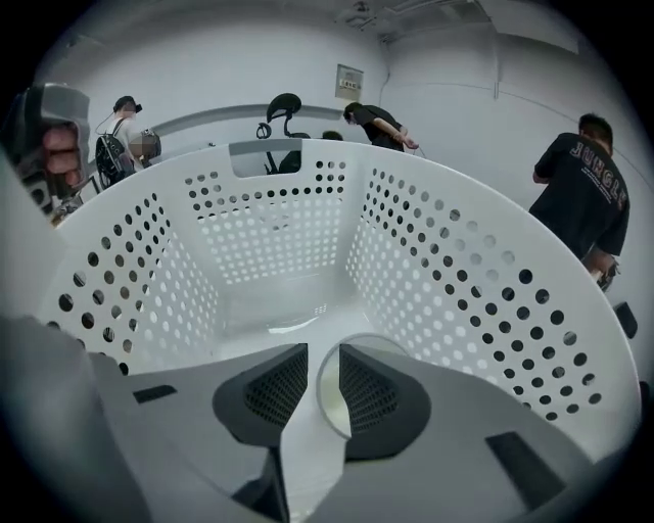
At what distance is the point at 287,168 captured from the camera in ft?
5.210

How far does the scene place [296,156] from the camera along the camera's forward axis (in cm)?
154.8

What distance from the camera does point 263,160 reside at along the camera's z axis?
6.988ft

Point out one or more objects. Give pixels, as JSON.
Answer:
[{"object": "white basket", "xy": [275, 240]}, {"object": "cup", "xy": [328, 399]}]

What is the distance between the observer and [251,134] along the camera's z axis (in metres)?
1.768

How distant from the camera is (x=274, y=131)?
1.871 metres
